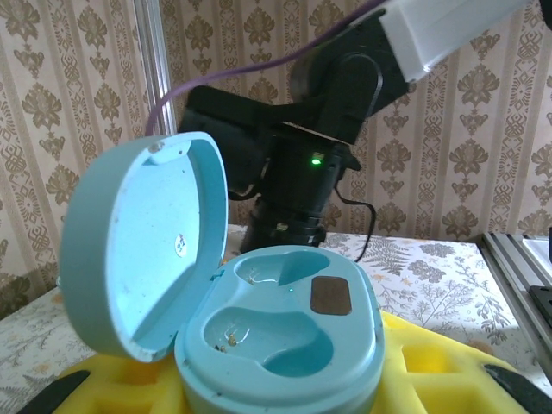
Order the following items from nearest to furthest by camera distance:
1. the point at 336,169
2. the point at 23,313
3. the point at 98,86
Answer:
the point at 336,169, the point at 23,313, the point at 98,86

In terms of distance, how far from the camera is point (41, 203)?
55.9cm

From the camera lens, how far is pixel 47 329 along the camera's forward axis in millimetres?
466

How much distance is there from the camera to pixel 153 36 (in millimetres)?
746

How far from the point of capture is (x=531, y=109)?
600 millimetres

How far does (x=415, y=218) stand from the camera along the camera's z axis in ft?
2.375

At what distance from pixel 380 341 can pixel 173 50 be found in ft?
2.777

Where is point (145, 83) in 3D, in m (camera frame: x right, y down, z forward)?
(-0.311, -0.289, 0.776)

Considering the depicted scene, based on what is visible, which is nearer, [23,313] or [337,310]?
[337,310]

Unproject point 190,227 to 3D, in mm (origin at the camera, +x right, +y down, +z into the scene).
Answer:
(-23, 5, 89)

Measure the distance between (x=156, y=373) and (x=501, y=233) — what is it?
2.569ft

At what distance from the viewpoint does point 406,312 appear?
46.2 cm

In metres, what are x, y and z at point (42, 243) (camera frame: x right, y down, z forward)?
(-0.400, 0.061, 0.564)

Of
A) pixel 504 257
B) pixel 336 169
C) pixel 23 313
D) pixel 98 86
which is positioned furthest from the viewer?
pixel 98 86

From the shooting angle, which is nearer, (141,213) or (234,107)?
(141,213)

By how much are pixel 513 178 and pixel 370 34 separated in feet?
1.899

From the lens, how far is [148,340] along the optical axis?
0.203 ft

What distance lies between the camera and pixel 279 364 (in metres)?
0.060

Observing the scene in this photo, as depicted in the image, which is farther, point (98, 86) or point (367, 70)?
point (98, 86)

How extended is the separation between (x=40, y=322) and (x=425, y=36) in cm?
58.6

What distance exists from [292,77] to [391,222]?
0.550 m

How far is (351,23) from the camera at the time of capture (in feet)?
0.782

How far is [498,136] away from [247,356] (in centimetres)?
72.5
